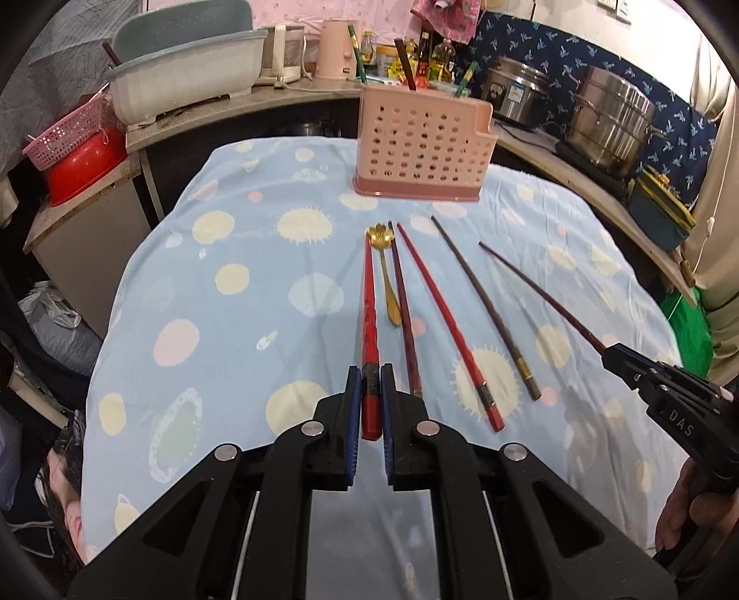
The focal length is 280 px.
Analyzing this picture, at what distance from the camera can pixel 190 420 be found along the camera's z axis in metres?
0.157

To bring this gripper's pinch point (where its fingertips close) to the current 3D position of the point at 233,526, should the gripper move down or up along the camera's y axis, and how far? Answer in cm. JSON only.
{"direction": "down", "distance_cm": 1.7}

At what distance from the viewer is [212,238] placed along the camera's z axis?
0.271 metres

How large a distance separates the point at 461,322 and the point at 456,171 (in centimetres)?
22.3

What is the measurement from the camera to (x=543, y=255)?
0.326 meters

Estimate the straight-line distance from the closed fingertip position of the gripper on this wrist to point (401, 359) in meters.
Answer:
0.089

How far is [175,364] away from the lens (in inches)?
7.06

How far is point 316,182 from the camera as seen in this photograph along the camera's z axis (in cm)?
36.3

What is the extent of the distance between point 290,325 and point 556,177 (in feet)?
2.322

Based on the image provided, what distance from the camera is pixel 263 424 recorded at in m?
0.168

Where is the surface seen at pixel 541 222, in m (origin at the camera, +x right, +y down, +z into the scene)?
(0.270, -0.123, 0.379)

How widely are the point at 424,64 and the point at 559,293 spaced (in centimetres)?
118.5

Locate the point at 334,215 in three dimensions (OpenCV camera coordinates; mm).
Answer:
(-42, -97, 318)

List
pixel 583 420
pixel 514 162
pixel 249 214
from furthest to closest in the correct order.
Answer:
pixel 514 162 → pixel 249 214 → pixel 583 420

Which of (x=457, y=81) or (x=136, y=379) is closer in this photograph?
(x=136, y=379)

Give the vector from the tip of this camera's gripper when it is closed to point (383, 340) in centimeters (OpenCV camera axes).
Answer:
(1.1, -0.3, 9.4)

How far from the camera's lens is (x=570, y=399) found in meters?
0.204

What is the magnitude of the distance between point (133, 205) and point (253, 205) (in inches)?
17.15

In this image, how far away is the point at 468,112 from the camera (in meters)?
0.278

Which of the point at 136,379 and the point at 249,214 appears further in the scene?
the point at 249,214

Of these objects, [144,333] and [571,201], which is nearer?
[144,333]

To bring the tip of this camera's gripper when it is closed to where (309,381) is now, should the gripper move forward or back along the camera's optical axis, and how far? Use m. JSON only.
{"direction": "forward", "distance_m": 0.064}

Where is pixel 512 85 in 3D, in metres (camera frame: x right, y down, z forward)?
(0.502, -0.755, 0.693)

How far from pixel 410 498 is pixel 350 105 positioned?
1050 mm

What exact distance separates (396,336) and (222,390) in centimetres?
14.1

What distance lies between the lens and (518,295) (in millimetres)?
277

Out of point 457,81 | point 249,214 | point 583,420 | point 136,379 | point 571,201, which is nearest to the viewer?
point 136,379
